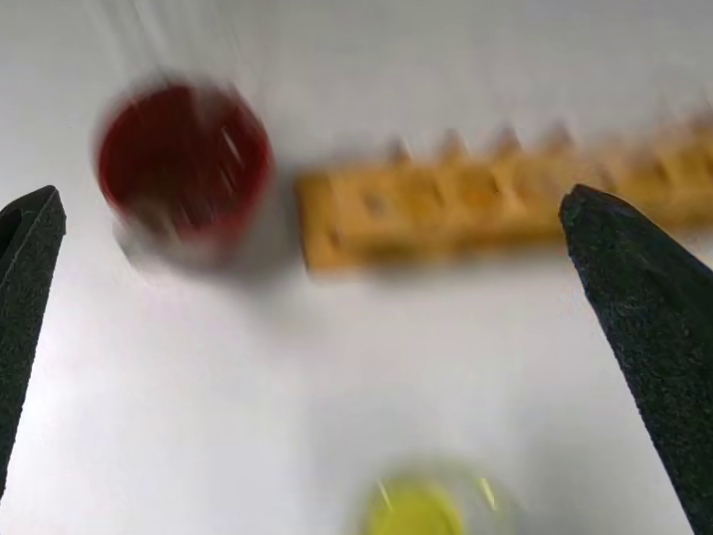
the point at column 525, row 388 depth from viewpoint: 39.2 centimetres
closer one (the point at column 395, row 129, the point at column 682, row 432): The point at column 682, row 432
3D dist the point at column 349, row 105 to the point at column 465, row 483: 23.4 centimetres
camera depth of the point at column 263, row 237: 37.9 centimetres
measured depth of the point at column 465, row 483: 37.2 centimetres
the point at column 397, row 258 z-depth: 38.3 centimetres
distance camera to the point at column 349, row 105: 40.9 centimetres
